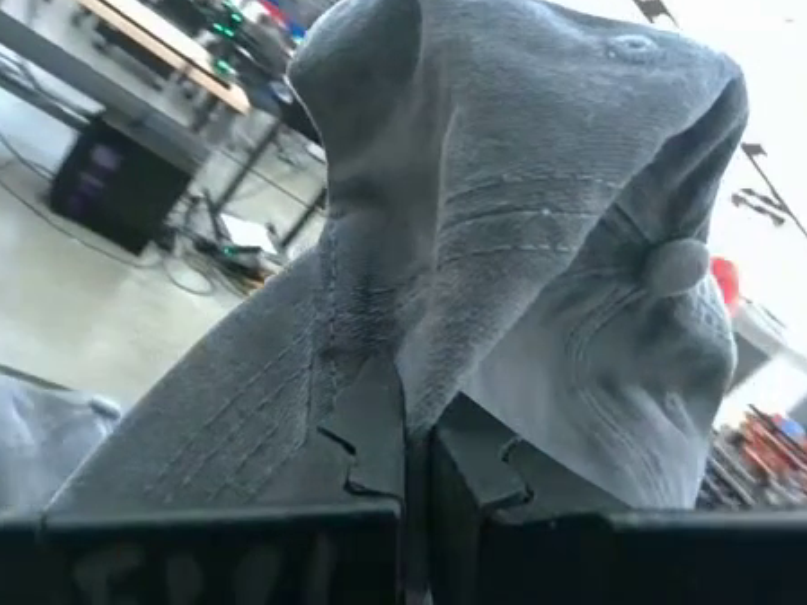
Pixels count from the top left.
Question: To pick up the small button at (669, 268), how wide is it across? (Unit: centimeters) Format: JSON
Answer: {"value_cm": 1.2}

Question: Guess how far the small button at (669, 268) is from the lens. (Unit: centimeters) Format: JSON
Answer: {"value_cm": 12.0}

